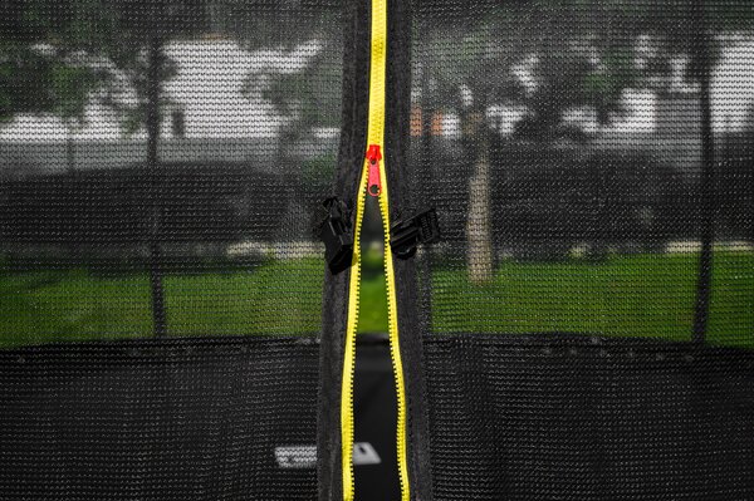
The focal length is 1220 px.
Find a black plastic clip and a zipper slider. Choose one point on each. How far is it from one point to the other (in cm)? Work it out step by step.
Black plastic clip: at (337, 235), depth ≈ 95.5 cm
Zipper slider: at (373, 171), depth ≈ 97.3 cm
Gap across the image ≈ 5.9 cm
Depth gap = 97.3 - 95.5 = 1.8 cm
Straight-line distance = √(gap across the image² + depth gap²) = √(5.9² + 1.8²) = 6.2 cm
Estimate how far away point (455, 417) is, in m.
0.986
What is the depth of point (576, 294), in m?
0.995
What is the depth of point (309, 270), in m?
0.987
